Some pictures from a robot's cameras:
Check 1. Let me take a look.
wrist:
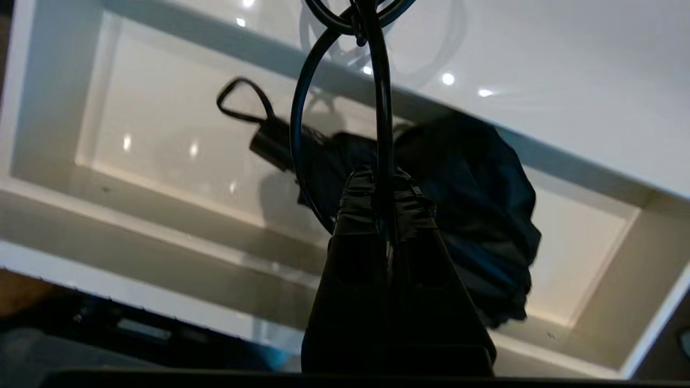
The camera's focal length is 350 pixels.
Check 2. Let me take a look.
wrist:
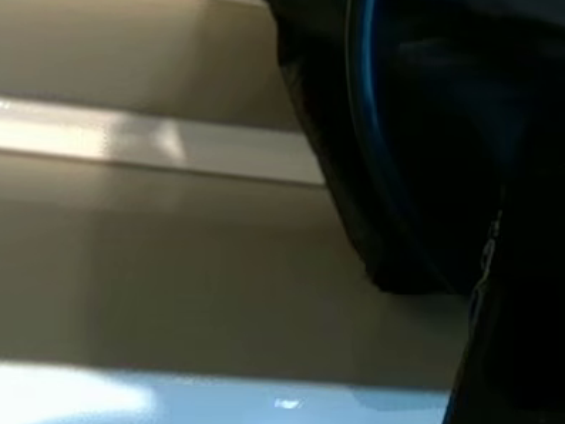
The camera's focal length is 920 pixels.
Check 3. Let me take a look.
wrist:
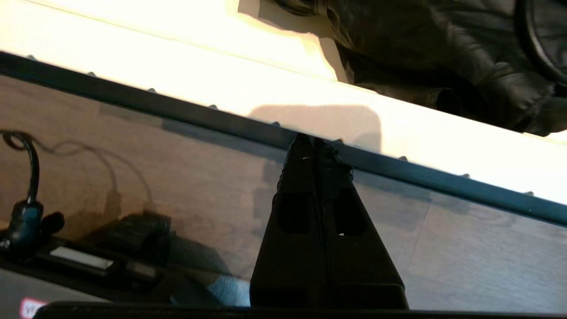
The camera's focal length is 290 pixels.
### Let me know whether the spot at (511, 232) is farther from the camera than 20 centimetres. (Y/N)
Y

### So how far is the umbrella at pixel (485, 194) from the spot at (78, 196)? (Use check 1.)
about 30.1 centimetres

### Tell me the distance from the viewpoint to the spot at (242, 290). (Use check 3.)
about 53.3 centimetres

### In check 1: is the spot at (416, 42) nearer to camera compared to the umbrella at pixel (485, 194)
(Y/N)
Y

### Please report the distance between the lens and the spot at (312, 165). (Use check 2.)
about 20.5 centimetres

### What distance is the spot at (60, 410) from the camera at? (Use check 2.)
about 16.7 centimetres

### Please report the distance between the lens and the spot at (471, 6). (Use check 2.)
about 15.2 centimetres

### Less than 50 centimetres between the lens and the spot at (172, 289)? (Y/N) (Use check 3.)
Y

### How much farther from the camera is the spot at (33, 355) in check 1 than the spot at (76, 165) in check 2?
19.7 centimetres

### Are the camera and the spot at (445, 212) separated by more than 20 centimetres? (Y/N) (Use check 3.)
Y

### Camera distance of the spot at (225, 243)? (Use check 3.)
about 53.4 centimetres

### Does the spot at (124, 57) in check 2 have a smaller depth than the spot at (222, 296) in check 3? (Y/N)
Y

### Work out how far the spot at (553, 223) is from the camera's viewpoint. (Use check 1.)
about 33.2 centimetres

